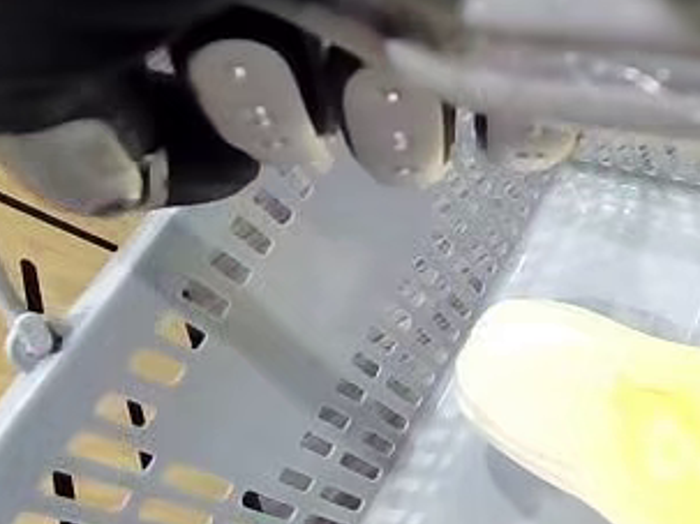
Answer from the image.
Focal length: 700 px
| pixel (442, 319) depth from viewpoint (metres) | 0.336 |
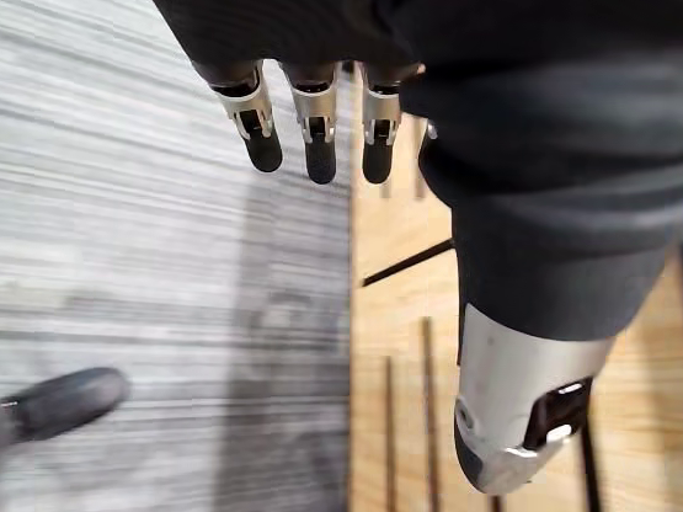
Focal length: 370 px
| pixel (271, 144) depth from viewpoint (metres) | 0.165 |
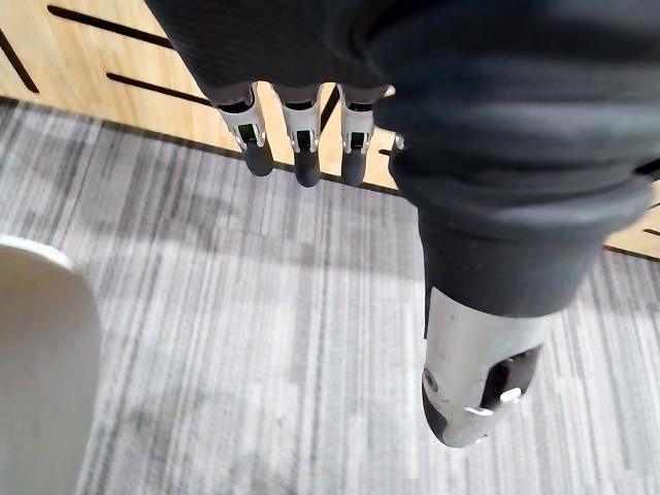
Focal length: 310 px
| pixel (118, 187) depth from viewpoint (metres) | 0.576 |
